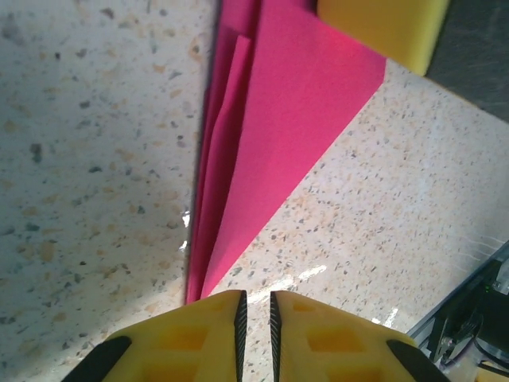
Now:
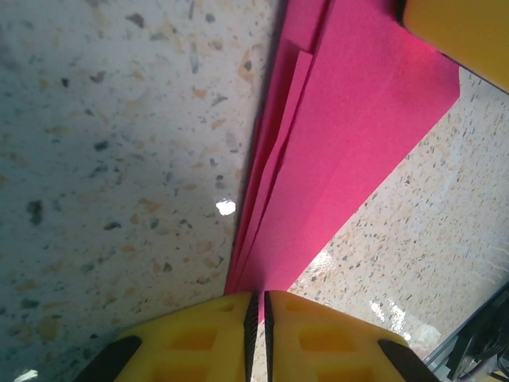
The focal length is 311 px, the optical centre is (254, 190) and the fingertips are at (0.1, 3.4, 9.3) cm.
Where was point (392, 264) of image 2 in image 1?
[350, 233]
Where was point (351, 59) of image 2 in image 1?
[284, 45]
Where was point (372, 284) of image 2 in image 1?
[333, 250]
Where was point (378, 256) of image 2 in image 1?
[335, 223]
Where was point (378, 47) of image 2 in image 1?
[306, 36]
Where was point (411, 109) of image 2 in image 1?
[339, 89]
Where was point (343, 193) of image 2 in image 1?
[290, 160]
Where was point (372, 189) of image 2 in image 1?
[317, 158]
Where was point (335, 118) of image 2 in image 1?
[275, 94]
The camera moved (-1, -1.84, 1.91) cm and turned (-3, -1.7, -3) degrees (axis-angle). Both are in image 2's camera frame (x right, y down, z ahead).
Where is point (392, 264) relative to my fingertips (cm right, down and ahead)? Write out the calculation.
Match in image 1: (350, 233)
Lens distortion: small
With the camera's turn undone = (350, 233) rotated by (3, 1.7, 3) degrees = (358, 222)
Shift in y = 222 - 264 = -42 px
Pixels from centre = 222 - 190 = 32 px
Depth = (focal length · move down - pixels from centre · move ahead) / shift = (311 · (-1.84) - 32 · 1.91) / (-42) = (-572.24 - 61.12) / (-42) = -633.36 / (-42) = 15.1 cm
Right of the camera = (x - centre x) · depth / focal length = (392 - 254) · 15.1 / 311 = 6.7 cm
Down from the camera = (y - centre y) · depth / focal length = (264 - 190) · 15.1 / 311 = 3.6 cm
Offset = (right, down, depth) - fingertips = (6.7, 3.6, 15.1) - (0.1, 3.4, 9.3) = (6.6, 0.2, 5.8) cm
Would the fingertips close on that exact spot? no
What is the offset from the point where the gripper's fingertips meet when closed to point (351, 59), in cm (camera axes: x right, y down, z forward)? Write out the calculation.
Match in image 1: (284, 45)
Lens distortion: small
With the camera's turn undone = (284, 45) rotated by (3, 1.7, 3) degrees = (302, 26)
Shift in x = 302 - 351 = -49 px
Pixels from centre = 302 - 254 = 48 px
Depth = (focal length · move right - pixels from centre · move ahead) / shift = (311 · (-1) - 48 · 1.91) / (-49) = (-311 - 91.68) / (-49) = -402.68 / (-49) = 8.2 cm
Right of the camera = (x - centre x) · depth / focal length = (351 - 254) · 8.2 / 311 = 2.6 cm
Down from the camera = (y - centre y) · depth / focal length = (59 - 190) · 8.2 / 311 = -3.5 cm
Offset = (right, down, depth) - fingertips = (2.6, -3.5, 8.2) - (0.1, 3.4, 9.3) = (2.5, -6.9, -1.1) cm
Would the fingertips close on that exact spot? no
